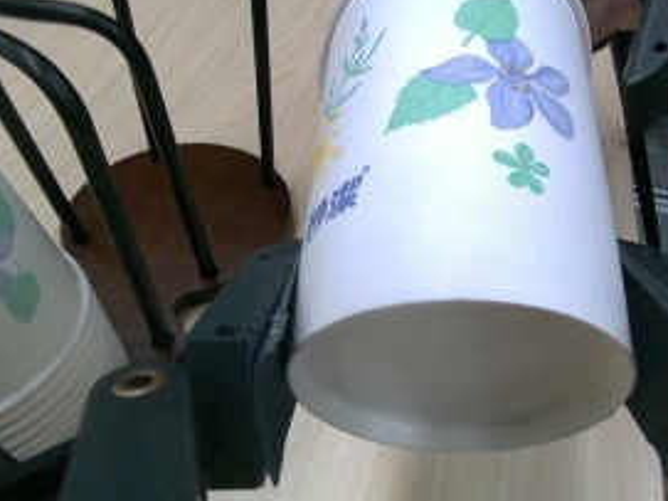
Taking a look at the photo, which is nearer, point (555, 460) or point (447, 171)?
point (447, 171)

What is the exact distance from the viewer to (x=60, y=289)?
166mm

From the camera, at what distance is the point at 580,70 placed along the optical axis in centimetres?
8.6

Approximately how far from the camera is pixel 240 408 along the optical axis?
67mm

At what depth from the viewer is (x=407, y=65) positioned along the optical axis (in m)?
0.080

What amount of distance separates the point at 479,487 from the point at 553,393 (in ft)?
0.444

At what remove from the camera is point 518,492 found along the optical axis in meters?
0.188

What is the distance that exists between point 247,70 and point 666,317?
1.207 feet

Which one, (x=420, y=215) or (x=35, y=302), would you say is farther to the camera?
(x=35, y=302)

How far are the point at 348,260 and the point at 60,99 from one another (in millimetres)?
111

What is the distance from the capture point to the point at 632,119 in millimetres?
124

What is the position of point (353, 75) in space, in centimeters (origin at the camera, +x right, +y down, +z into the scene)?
(0.3, -2.9, 8.7)

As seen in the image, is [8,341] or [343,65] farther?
[8,341]

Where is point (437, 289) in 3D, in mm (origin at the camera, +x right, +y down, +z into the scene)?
(12, 4, 59)

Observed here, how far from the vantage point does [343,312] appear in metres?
0.064

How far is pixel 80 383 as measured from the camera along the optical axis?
177 mm

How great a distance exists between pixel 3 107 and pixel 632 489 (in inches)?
10.57
